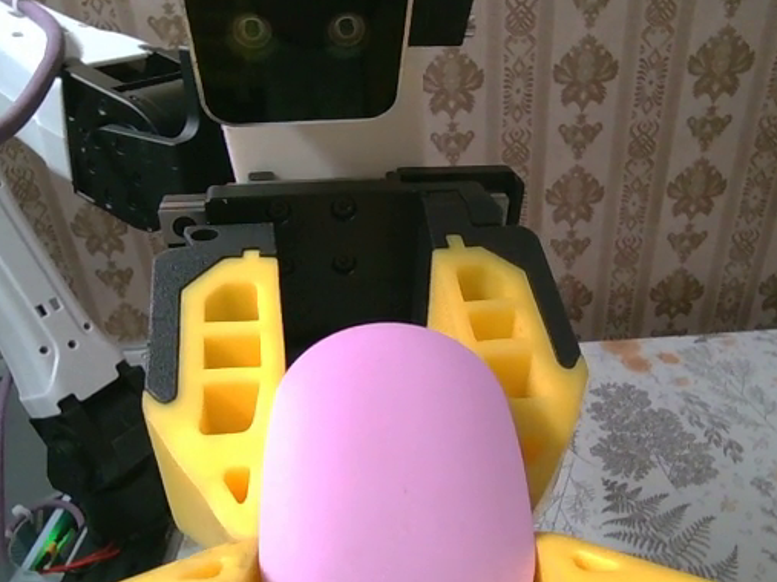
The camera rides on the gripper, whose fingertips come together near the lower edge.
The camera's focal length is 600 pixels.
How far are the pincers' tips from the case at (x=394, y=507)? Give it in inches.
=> About 0.7 inches from the case at (x=394, y=507).
